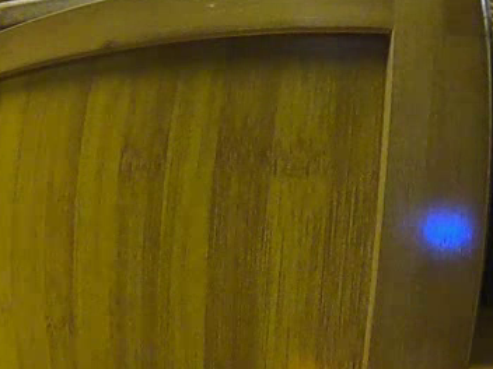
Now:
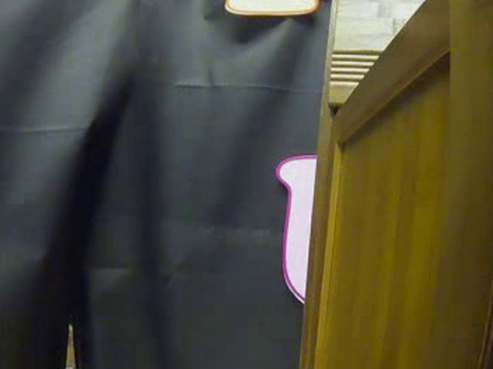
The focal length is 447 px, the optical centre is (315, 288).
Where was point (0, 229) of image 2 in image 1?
out of view
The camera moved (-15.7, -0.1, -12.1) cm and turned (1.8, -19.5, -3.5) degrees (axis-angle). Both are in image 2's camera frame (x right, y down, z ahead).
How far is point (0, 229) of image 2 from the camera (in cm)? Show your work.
In image 1: out of view, so can't triangulate
Estimated depth ≈ 43.0 cm
